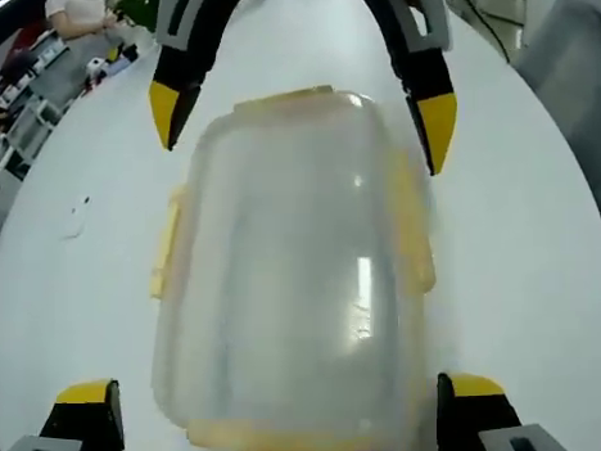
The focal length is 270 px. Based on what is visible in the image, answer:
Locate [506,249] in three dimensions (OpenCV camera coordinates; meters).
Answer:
(0.145, 0.012, 0.150)

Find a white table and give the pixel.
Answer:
[529, 280]

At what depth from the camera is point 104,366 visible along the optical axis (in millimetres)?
171

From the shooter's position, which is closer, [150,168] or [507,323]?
[507,323]

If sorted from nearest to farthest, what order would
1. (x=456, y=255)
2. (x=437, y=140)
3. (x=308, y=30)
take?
1. (x=437, y=140)
2. (x=456, y=255)
3. (x=308, y=30)

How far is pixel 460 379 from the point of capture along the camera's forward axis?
9.2cm

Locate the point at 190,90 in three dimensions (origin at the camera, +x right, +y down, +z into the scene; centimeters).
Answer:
(-5.5, -7.2, 12.1)

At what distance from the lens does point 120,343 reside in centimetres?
17.9

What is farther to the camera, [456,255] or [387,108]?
[387,108]

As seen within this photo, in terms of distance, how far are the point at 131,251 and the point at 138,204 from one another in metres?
0.055

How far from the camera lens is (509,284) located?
0.139 metres

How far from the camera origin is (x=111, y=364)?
17.1cm

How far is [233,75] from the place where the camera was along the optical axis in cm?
33.4

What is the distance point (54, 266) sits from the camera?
0.829ft

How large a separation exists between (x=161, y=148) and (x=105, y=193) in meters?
0.094

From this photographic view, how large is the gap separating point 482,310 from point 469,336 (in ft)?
0.061

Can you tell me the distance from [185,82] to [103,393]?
15.0cm

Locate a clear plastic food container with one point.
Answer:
(292, 274)

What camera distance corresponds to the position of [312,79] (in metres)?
0.282
